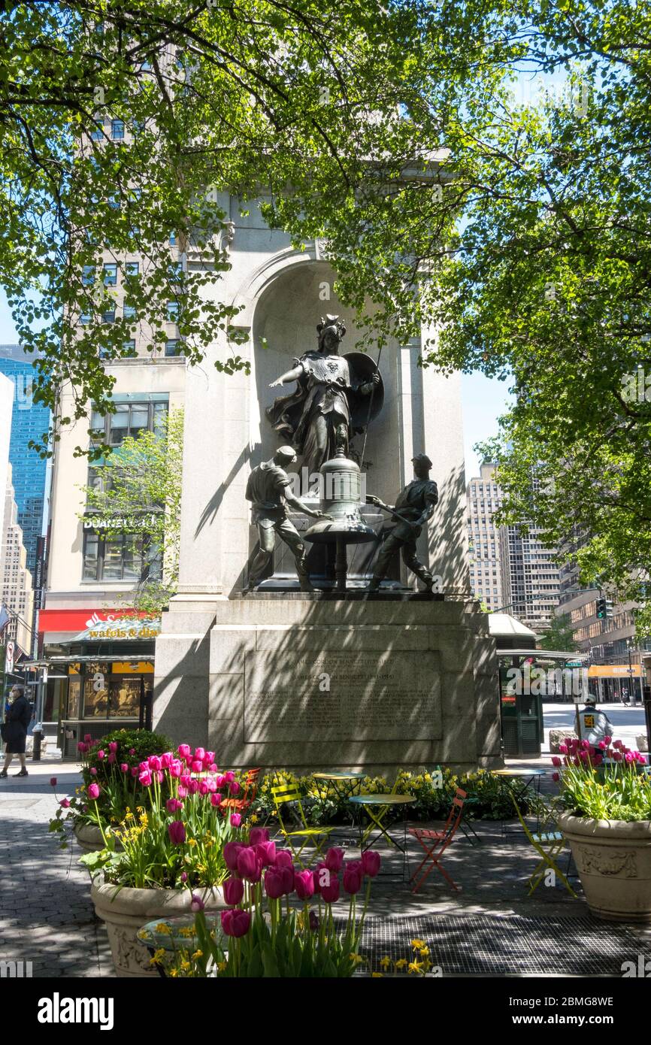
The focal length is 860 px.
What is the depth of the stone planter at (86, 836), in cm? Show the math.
Edges: (75, 838), (102, 838)
Physical size ≈ 22.7 cm
Apparent size = 102 - 75 = 27 px
Distance from the camera = focal length · physical size / apparent size = 860 · 22.7 / 27 = 723.0 cm
